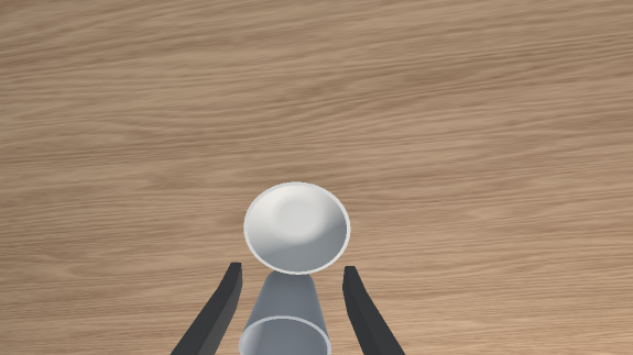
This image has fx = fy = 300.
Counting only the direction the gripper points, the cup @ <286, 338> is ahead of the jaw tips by 8.9 cm.
